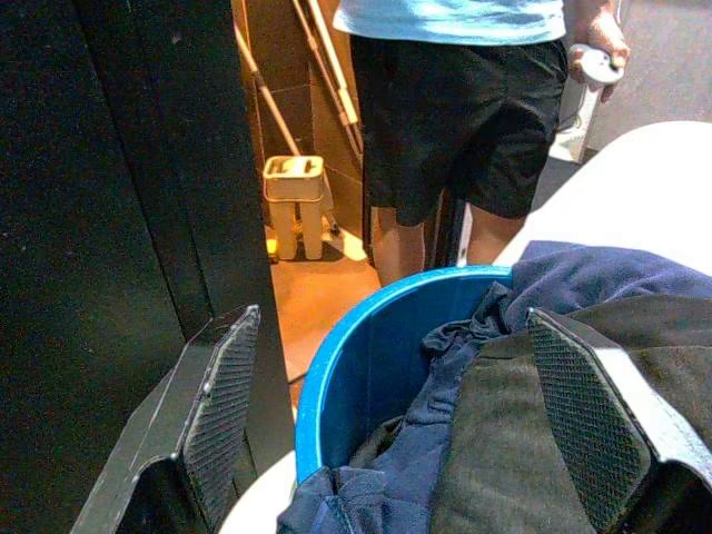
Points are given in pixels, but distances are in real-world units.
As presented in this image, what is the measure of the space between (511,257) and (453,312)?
0.338 ft

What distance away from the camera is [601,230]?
0.409 m

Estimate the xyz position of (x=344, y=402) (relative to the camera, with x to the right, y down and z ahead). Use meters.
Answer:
(-0.010, 0.098, 0.316)

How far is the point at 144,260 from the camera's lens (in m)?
0.488

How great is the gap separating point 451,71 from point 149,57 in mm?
433

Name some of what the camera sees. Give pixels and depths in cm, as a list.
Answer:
- clothes (535, 444): 28.1 cm

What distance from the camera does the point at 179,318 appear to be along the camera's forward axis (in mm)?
552

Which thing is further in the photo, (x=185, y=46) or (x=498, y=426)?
(x=185, y=46)

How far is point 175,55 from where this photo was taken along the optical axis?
0.426 metres

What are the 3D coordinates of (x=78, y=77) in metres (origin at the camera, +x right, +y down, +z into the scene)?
(-0.237, -0.156, 0.379)

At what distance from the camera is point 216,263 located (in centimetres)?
55.5

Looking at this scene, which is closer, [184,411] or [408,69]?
[184,411]

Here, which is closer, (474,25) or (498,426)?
(498,426)

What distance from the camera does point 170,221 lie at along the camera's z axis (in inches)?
19.39

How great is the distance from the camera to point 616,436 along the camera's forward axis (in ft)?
0.247

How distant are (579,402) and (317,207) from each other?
4.704 ft

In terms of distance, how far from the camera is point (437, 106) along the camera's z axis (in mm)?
708
